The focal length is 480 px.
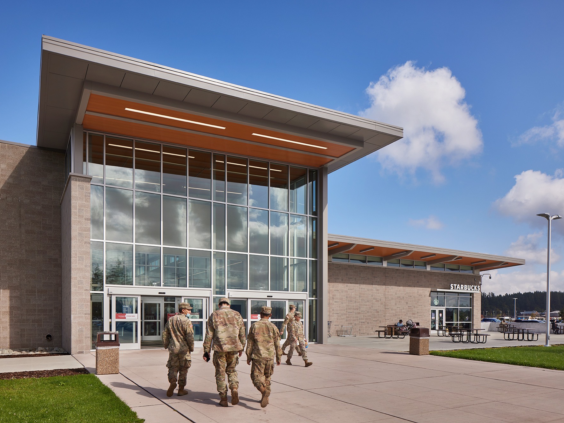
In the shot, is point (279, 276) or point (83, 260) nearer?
point (83, 260)

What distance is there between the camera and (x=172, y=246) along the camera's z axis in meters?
19.9

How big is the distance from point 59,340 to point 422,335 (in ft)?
48.1

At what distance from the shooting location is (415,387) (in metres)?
11.1

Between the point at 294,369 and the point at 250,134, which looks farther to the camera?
the point at 250,134

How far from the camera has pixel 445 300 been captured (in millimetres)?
38455

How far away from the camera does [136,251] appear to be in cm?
1903

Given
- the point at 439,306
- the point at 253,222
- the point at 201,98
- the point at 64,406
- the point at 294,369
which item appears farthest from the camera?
the point at 439,306

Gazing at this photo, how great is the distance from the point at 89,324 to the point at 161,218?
4.97 metres

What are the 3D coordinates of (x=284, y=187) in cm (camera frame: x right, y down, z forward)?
(14, -118, 2352)

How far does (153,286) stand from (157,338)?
6.92ft

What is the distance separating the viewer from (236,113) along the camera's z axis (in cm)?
1852

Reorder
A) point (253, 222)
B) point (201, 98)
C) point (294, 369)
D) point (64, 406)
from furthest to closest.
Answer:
point (253, 222) > point (201, 98) > point (294, 369) > point (64, 406)

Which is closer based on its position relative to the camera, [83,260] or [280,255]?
[83,260]

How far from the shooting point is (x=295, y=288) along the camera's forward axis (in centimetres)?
2302

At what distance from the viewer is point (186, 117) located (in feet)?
59.3

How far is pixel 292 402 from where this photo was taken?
9.23 metres

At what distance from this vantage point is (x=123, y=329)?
1830 centimetres

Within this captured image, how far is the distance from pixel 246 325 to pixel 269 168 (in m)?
7.41

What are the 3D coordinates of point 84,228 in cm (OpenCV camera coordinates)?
(-727, 63, 1769)

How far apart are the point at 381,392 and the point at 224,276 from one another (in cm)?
1148

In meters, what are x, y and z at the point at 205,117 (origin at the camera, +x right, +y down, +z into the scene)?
(-2.89, -3.53, 18.12)

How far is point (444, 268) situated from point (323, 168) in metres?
19.2
